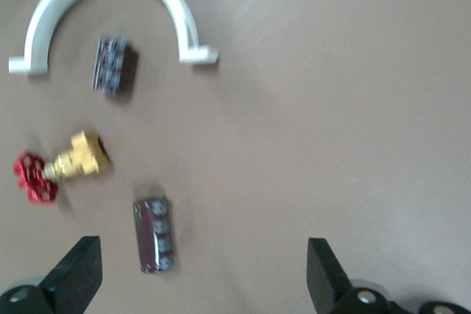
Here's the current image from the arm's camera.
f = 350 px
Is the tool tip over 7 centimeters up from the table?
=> Yep.
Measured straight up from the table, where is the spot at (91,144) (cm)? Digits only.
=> 1.7
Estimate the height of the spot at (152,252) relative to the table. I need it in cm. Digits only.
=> 2.2
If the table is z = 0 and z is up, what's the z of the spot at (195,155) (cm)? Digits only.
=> 0.0
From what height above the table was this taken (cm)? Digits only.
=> 30.6
